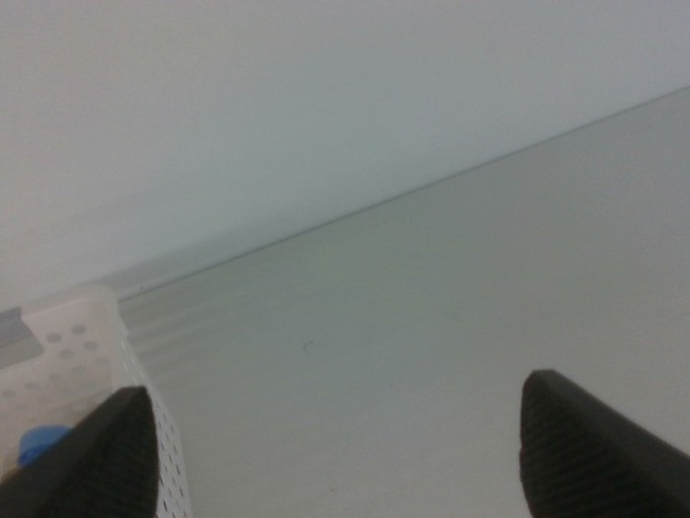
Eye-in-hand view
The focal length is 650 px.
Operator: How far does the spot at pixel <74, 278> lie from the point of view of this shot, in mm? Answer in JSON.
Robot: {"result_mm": 543}
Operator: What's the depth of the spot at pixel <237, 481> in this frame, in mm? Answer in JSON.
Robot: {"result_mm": 443}
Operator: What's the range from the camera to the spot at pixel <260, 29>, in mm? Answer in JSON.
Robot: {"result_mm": 448}
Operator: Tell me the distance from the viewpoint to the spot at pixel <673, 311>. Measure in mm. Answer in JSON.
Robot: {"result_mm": 470}
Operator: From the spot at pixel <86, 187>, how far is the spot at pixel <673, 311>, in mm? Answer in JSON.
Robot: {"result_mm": 436}
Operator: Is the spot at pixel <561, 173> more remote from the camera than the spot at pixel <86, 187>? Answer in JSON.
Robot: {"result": true}
